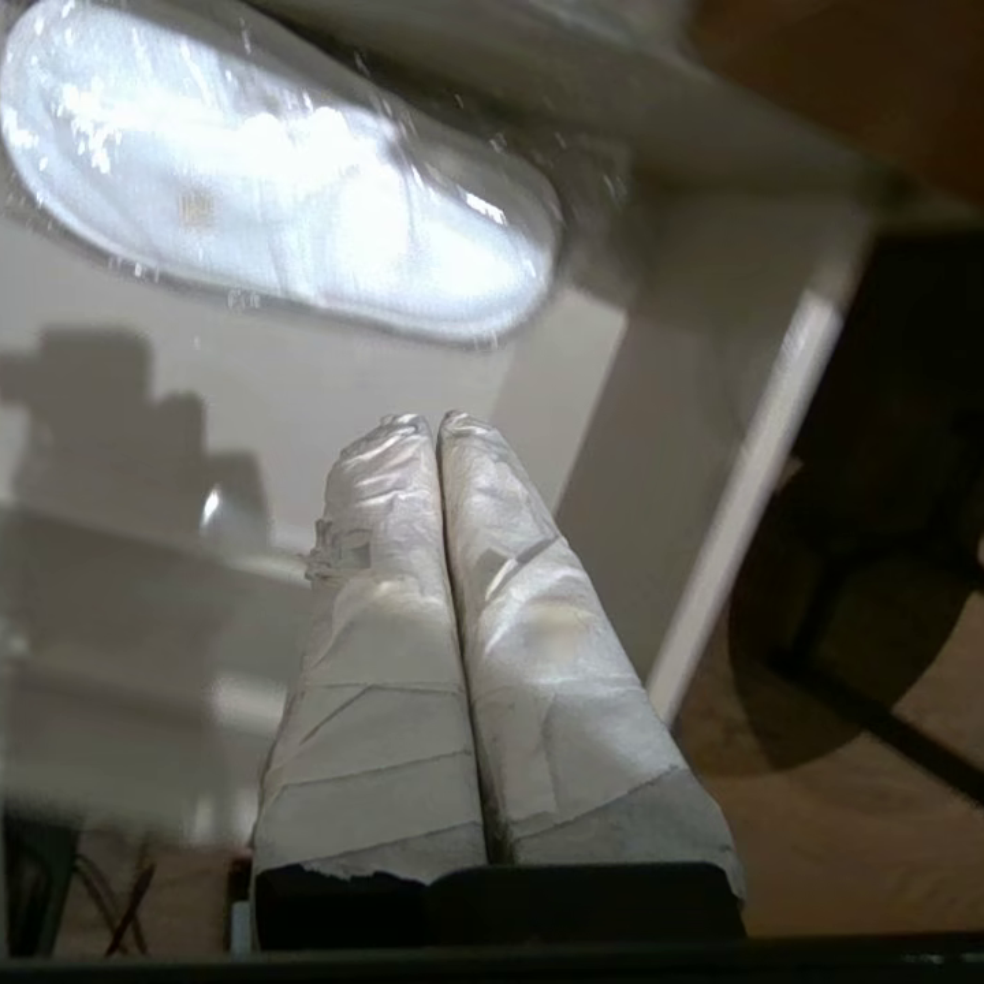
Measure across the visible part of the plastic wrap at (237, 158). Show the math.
Real span ≈ 27.4 cm
Edges: (1, 68), (556, 281)
Span in the image = √((556 - 1)² + (281 - 68)²) = 594 px
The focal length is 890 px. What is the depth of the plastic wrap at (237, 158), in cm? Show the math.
Depth = focal length × real span / span in the image = 890 × 27.4 / 594 = 41.1 cm
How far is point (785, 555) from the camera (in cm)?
100.8
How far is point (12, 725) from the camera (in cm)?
30.0
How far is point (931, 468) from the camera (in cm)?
101.2
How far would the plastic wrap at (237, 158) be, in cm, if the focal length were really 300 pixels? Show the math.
Depth = focal length × real span / span in the image = 300 × 27.4 / 594 = 13.8 cm
